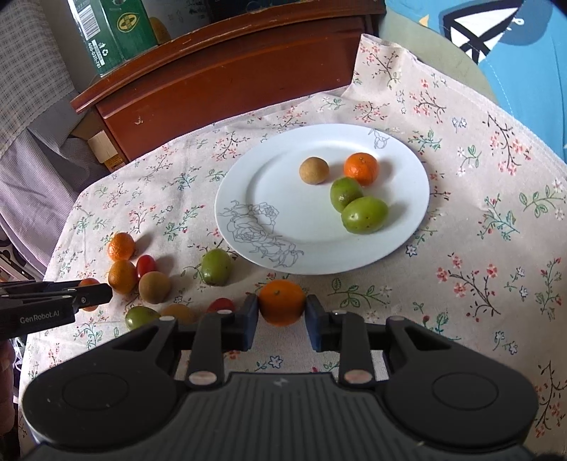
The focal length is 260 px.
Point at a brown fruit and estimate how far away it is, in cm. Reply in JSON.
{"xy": [314, 171], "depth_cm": 24.2}
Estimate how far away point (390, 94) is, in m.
0.308
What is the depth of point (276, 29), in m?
0.277
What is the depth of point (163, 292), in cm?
21.1
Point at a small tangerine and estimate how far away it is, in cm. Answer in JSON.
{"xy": [282, 301], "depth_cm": 13.3}
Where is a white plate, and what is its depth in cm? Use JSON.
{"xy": [269, 177], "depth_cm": 28.0}
